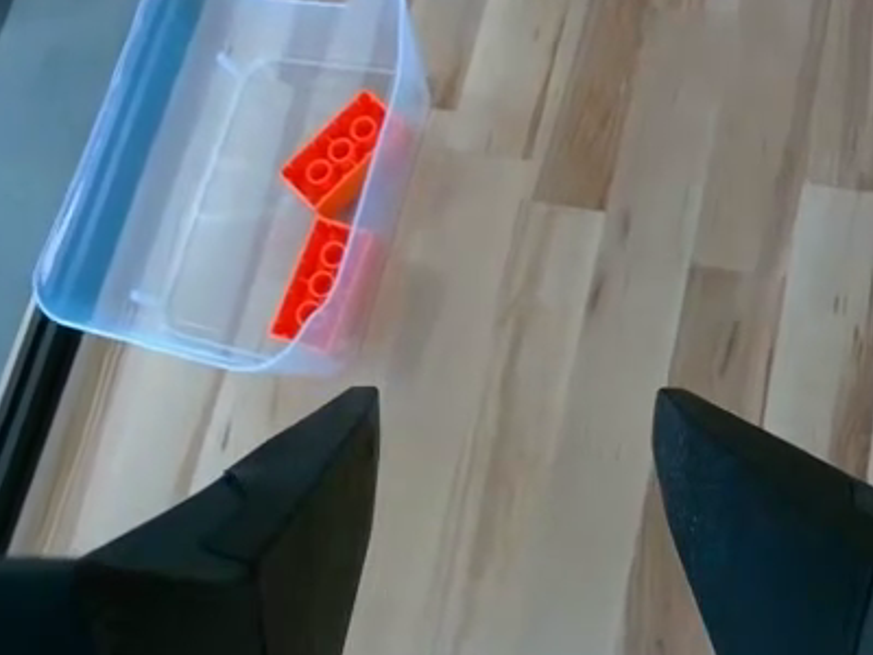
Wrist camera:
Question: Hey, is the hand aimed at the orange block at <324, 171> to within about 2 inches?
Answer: no

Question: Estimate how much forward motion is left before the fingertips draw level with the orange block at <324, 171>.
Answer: 10.7 inches

